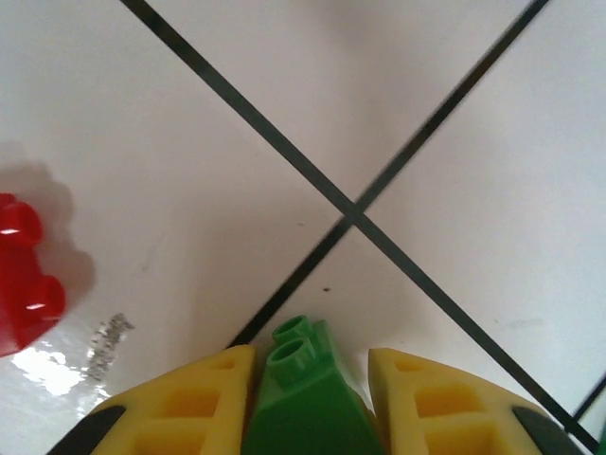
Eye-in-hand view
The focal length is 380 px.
[request] If I tell someone standing where the camera is to look left of the red lego near (24,275) to find the green lego near (308,398), is that correct advice?
[reply] no
[request] If your gaze crosses the photo side to side and lands on the red lego near (24,275) later than the green lego near (308,398), which edge is it heading toward, left or right?
[reply] left
